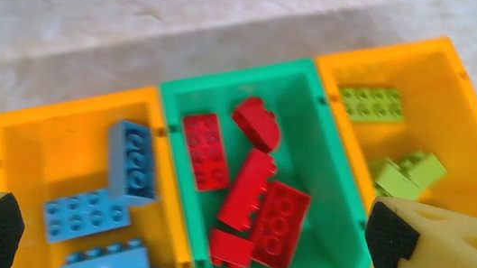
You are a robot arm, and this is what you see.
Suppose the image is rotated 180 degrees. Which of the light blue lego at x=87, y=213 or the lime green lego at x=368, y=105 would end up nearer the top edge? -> the light blue lego
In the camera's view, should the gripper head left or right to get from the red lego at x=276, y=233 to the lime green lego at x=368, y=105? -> right
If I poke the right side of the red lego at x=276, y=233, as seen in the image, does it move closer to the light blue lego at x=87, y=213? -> yes
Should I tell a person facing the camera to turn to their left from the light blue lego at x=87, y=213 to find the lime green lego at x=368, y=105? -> yes
